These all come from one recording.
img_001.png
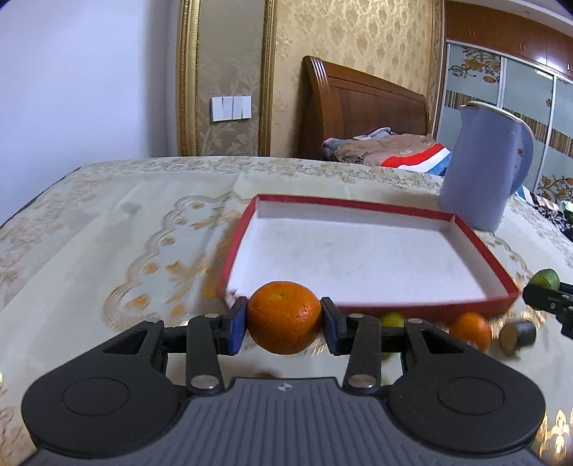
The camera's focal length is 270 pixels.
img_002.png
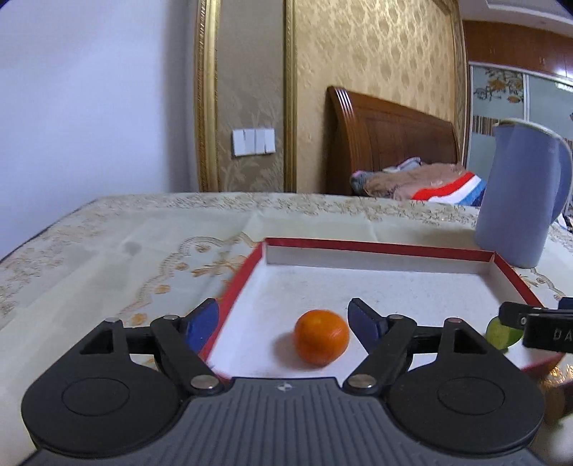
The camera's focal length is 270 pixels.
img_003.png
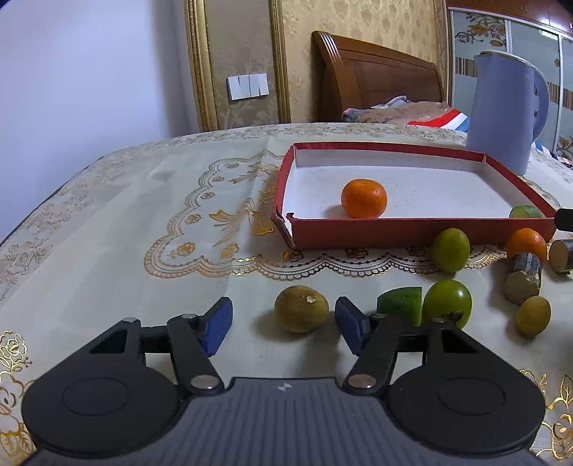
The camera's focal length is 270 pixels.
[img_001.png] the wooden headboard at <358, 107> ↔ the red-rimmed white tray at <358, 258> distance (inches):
52.1
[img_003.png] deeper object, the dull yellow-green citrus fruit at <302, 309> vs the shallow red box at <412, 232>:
shallow red box
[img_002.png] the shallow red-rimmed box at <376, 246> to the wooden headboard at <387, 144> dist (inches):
48.2
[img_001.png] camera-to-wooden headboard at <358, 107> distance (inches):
52.9
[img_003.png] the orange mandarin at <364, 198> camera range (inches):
9.1
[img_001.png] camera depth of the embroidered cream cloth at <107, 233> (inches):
12.4
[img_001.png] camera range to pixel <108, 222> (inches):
13.4
